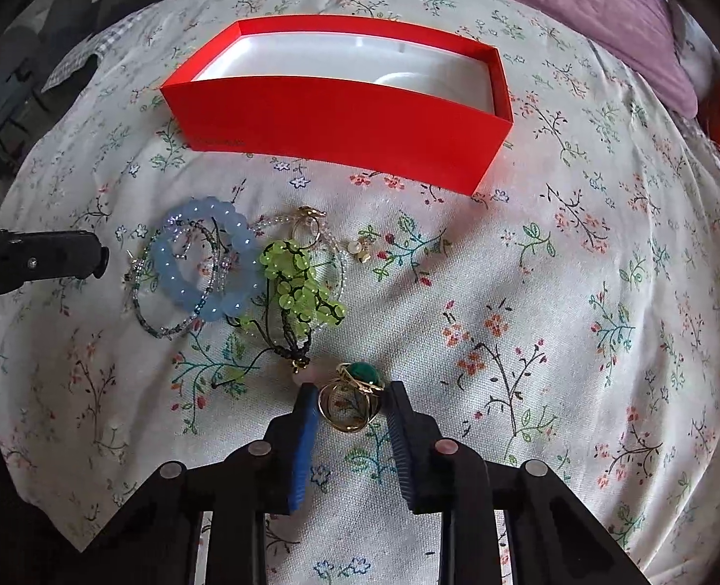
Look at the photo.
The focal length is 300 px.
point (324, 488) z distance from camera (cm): 10.2
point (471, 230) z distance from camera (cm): 13.9
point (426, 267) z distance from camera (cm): 13.3
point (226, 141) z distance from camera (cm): 14.8
